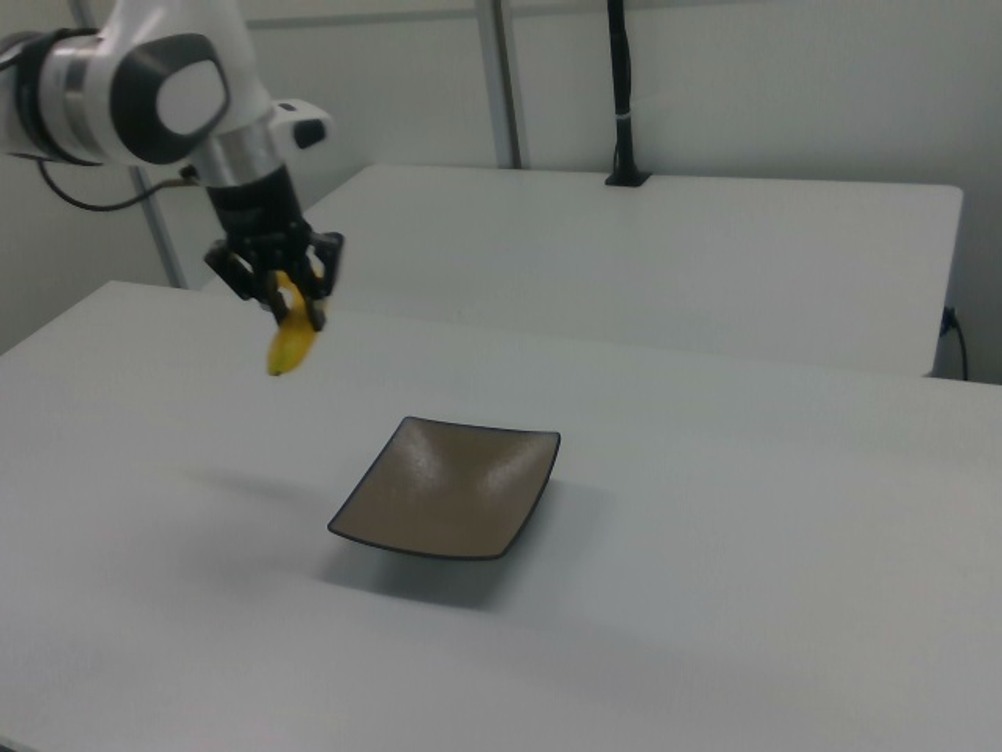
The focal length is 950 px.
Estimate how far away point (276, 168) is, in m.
0.86
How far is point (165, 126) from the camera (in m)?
0.70
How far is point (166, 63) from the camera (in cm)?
70.0
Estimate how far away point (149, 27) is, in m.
0.71
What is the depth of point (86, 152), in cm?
72.7
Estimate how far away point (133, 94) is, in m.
0.69
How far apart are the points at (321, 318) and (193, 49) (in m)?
0.30
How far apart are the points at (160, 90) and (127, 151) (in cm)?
5.2
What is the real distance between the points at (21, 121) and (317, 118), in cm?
23.8
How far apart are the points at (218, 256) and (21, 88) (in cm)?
24.0
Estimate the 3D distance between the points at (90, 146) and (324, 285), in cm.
25.8
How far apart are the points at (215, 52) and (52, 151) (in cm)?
14.9
